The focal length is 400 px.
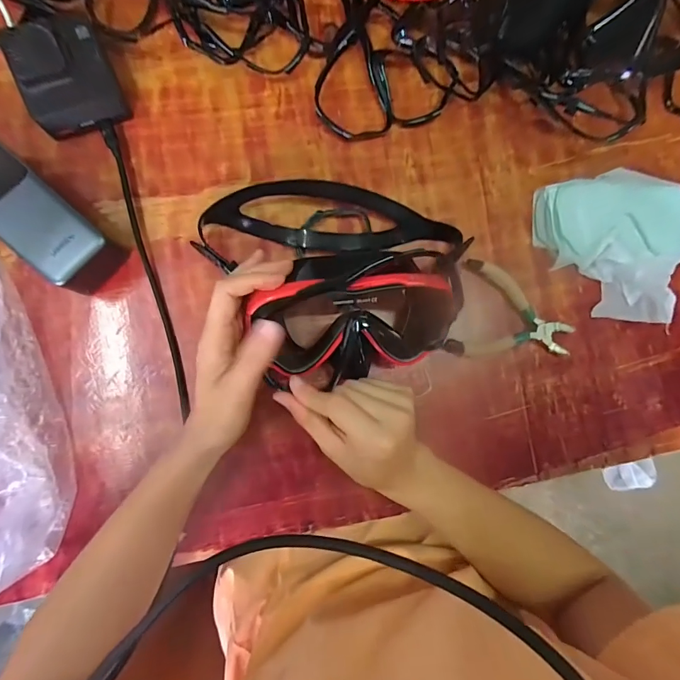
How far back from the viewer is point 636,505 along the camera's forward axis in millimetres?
1171

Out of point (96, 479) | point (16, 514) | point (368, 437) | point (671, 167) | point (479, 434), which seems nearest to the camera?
point (368, 437)

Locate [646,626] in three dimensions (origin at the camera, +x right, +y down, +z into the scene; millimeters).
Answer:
(198, 185, 256)

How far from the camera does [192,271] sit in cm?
35.5

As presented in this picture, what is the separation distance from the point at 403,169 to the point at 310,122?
101mm

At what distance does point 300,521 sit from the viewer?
35.7 centimetres

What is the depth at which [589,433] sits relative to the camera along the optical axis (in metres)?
0.399

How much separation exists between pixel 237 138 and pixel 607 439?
0.468 m

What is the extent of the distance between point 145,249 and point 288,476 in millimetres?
238

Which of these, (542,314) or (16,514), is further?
(542,314)

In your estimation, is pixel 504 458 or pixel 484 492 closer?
pixel 484 492

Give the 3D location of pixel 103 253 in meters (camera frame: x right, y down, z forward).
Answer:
(-0.209, -0.076, 0.350)

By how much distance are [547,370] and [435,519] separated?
18.6 centimetres

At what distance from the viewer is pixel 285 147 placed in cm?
37.7

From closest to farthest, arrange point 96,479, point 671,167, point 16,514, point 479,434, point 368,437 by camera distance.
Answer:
point 368,437 → point 16,514 → point 96,479 → point 479,434 → point 671,167

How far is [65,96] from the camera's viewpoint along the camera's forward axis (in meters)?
0.330

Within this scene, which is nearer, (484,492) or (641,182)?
(484,492)

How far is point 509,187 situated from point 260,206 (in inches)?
9.85

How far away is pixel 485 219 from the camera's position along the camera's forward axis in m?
0.401

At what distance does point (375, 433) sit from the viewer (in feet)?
0.876

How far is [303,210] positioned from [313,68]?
14.3cm

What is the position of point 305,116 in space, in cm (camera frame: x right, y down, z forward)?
(-3.3, -21.5, 38.2)

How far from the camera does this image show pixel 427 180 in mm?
395
